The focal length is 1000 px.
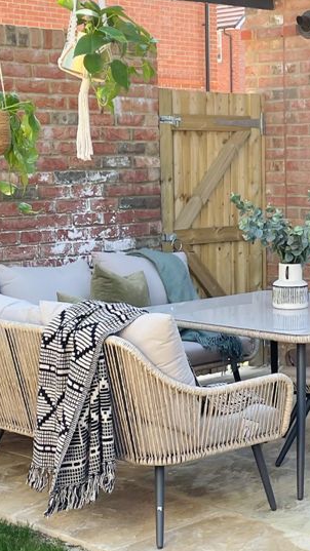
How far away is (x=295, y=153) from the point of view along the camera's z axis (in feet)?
23.5

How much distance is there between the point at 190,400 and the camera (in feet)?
12.1

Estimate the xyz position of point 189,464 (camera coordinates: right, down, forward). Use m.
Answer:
(0.16, 0.88, 4.82)

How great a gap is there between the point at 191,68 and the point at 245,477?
10457mm

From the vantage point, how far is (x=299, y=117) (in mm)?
7100

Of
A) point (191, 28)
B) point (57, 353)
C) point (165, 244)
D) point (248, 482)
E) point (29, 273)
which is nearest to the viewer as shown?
point (57, 353)

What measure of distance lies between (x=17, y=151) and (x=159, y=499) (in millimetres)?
1630

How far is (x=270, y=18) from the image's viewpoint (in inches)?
281

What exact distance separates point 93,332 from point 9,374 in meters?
0.58

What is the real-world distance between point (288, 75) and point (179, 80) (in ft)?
23.6

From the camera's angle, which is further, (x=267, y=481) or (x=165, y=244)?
(x=165, y=244)

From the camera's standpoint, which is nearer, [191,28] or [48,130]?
[48,130]

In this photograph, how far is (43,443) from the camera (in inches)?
150

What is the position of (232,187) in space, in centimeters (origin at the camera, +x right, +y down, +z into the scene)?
(55, -63, 711)

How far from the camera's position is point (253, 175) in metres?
7.27

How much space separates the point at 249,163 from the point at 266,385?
3548mm

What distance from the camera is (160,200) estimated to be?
657cm

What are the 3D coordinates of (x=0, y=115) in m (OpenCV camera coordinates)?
(-0.65, -0.67, 4.15)

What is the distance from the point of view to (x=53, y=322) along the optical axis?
12.3 ft

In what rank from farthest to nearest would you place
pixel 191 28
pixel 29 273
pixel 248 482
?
pixel 191 28 → pixel 29 273 → pixel 248 482

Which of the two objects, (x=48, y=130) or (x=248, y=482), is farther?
(x=48, y=130)

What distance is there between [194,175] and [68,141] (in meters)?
1.24

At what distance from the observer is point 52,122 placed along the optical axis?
19.0ft
